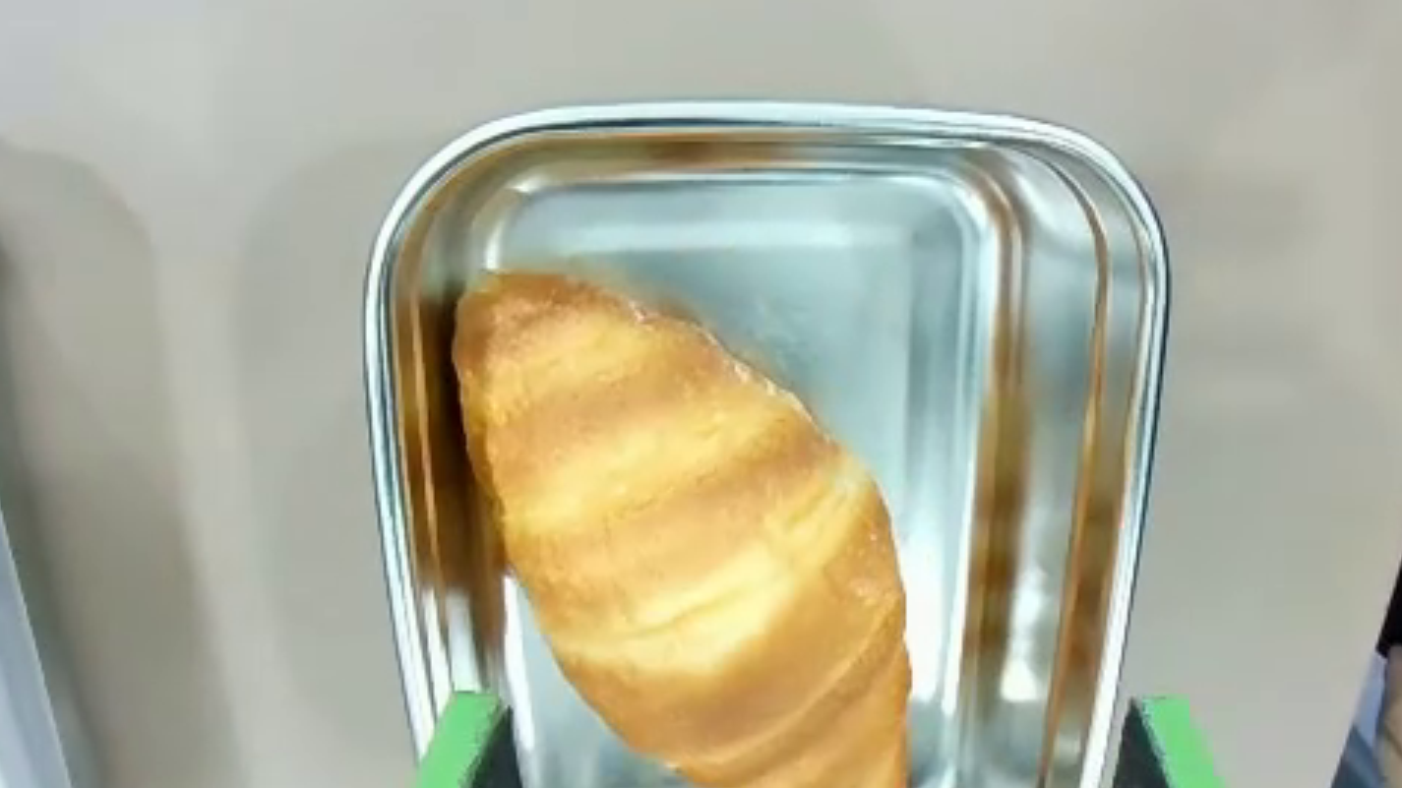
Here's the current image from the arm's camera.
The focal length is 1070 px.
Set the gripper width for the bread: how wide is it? 6.5 cm.
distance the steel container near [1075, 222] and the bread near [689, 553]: 8.8 cm.
